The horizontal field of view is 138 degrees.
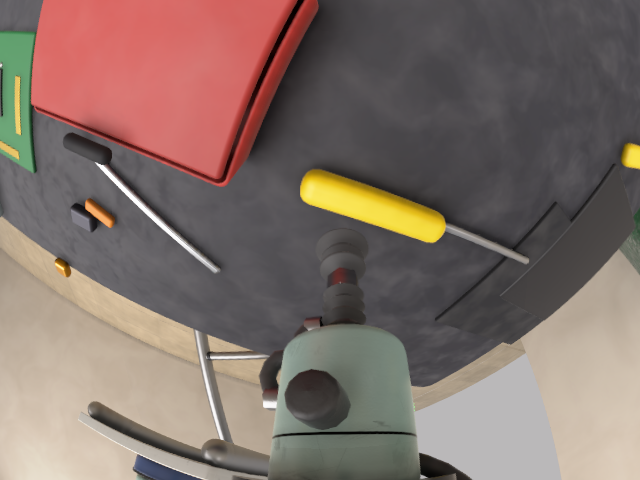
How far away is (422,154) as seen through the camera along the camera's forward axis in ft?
0.645

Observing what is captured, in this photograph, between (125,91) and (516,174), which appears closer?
(125,91)

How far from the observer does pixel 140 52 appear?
103mm

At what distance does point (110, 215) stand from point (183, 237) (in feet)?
0.342

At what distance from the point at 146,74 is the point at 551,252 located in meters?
0.426

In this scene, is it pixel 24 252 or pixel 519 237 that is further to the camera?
pixel 24 252

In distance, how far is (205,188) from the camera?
225mm

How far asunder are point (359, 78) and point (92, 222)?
1.080 feet

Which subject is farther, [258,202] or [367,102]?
[258,202]

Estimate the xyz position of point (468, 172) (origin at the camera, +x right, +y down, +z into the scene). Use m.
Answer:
(0.130, -0.059, 0.202)

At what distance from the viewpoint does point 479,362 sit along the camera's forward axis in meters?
2.030

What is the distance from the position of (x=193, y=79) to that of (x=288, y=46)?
5.6 cm

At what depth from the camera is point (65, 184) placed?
22.0 centimetres

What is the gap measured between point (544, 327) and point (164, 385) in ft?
9.595

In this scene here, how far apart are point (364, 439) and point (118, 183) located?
290 millimetres

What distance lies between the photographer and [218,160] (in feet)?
0.488

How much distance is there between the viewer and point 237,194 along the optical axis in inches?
8.98

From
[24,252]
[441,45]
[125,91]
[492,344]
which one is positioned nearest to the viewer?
[125,91]

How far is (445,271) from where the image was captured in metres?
0.276

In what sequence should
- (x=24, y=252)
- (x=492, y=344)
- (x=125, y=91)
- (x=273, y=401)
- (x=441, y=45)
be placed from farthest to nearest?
(x=24, y=252)
(x=492, y=344)
(x=441, y=45)
(x=125, y=91)
(x=273, y=401)

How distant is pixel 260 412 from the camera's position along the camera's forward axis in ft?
7.145

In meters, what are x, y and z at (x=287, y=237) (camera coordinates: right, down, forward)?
(-0.031, -0.002, 0.256)

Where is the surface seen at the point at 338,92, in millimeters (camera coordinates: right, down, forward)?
(13, -107, 171)
